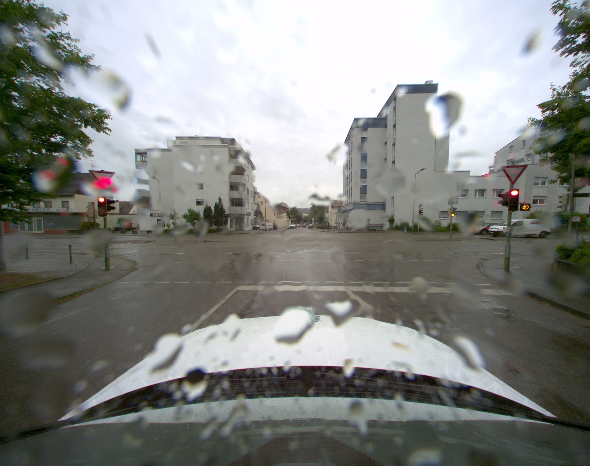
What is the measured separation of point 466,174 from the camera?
33.7 meters

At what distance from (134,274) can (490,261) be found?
15.7 metres

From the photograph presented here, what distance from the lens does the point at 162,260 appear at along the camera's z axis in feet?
42.4

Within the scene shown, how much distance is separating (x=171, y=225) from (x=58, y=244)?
51.3ft

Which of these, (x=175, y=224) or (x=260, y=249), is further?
(x=175, y=224)

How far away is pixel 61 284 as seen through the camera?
670cm

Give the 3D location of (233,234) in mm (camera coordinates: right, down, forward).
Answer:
(-9526, 464, 31849)

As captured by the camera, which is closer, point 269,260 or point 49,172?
point 49,172

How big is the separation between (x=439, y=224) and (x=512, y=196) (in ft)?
37.4

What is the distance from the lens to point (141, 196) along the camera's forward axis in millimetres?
40392

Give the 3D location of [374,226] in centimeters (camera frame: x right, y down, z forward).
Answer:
(1352, -98, 3974)

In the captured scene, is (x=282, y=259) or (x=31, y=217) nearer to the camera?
(x=31, y=217)

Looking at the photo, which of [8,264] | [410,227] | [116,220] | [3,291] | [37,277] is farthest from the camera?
[116,220]

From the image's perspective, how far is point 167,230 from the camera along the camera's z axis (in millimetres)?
33565

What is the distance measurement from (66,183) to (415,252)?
1797cm

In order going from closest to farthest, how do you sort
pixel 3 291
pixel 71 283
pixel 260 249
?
pixel 3 291, pixel 71 283, pixel 260 249

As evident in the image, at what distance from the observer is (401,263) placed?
1023 centimetres

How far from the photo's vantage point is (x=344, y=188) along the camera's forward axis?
168 feet

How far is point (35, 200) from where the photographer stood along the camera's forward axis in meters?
7.72

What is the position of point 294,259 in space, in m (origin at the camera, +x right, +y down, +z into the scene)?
(-0.24, 1.48, 12.03)

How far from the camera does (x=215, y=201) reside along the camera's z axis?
3800 cm

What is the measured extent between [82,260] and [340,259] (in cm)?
1457

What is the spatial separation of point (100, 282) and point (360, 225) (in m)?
37.2
